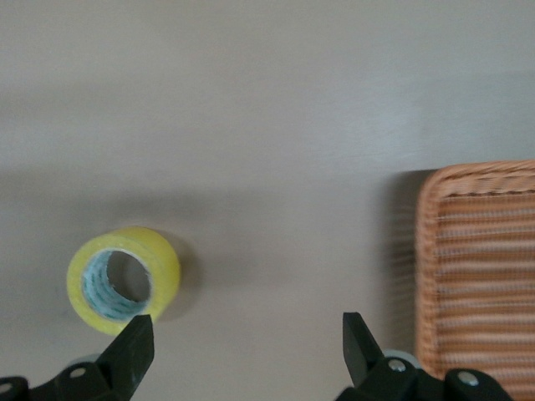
Aligning the TCP with the tape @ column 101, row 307 requires a shift to the left.
The lateral correction needed for the basket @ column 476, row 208 is to the right.
In the eye-in-hand camera, the up/down gap between the gripper's aim and the basket is 3.0cm up.
Looking down the gripper's axis, the fingertips are behind the basket by 19.0cm.
